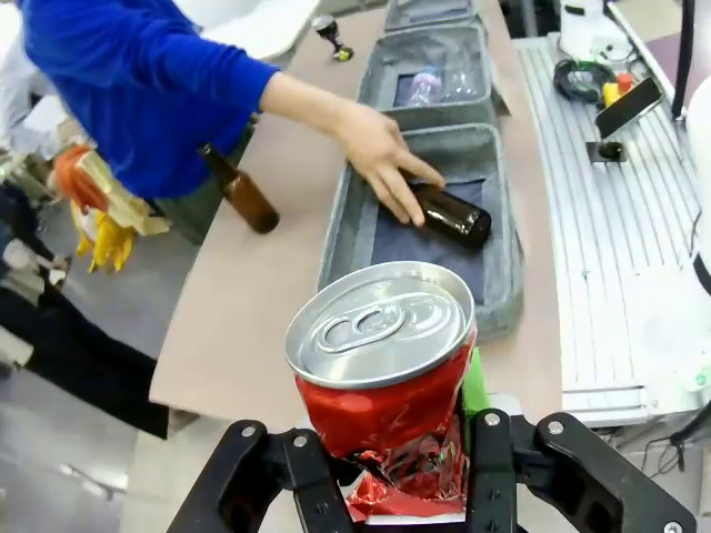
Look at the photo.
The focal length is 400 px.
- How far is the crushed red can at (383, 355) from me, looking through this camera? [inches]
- 3.9 inches
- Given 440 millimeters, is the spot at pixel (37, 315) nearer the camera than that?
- no
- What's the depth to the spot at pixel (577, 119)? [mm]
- 760 millimeters
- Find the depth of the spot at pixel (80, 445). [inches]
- 65.4 inches
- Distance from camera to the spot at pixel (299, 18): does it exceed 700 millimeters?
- yes
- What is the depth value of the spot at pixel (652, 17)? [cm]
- 74.3 centimeters
